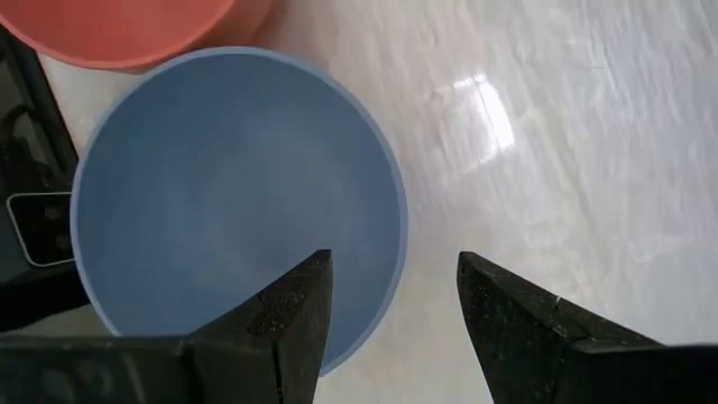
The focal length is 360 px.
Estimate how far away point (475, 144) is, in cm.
20.9
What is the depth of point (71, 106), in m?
0.23
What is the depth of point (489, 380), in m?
0.08
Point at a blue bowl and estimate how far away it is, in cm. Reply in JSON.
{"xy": [224, 192], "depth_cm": 20.9}
